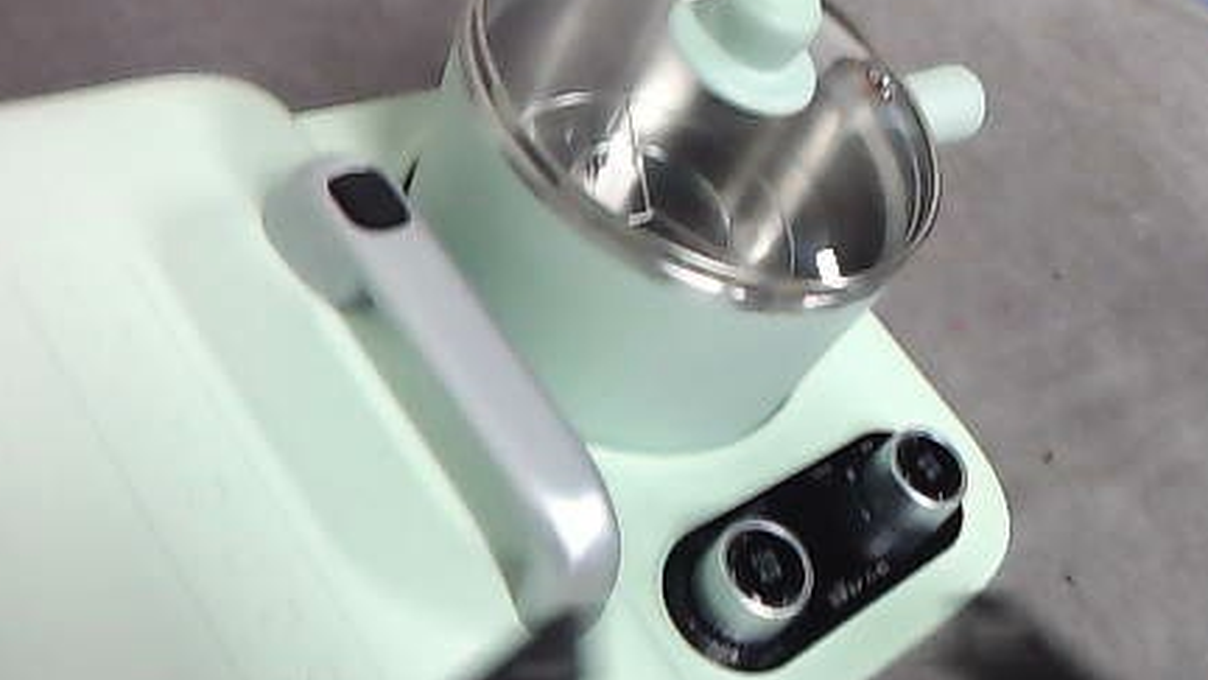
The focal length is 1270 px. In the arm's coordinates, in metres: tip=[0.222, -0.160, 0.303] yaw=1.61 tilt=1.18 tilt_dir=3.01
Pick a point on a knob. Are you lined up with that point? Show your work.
Knob: pixel (753, 575)
Where the gripper would land if lowered straight down: below the picture
Error right in the picture: about 0.073 m
Error up in the picture: about 0.151 m
Picture right, in the arm's axes = (cos(yaw), sin(yaw)) = (cos(1.61), sin(1.61)) = (-0.039, 0.999)
Picture up, in the arm's axes = (-sin(yaw), cos(yaw)) = (-0.999, -0.039)
Move = error right * picture right + error up * picture up = 0.073 * (-0.039, 0.999) + 0.151 * (-0.999, -0.039) = (-0.154, 0.067) m
New position = tip + move = (0.222, -0.160) + (-0.154, 0.067) = (0.068, -0.093) m
Length of the move = sqrt((-0.154)^2 + 0.067^2) = 0.168 m
Lined up (within 0.02 m)? 0.168 >= 0.02, so no
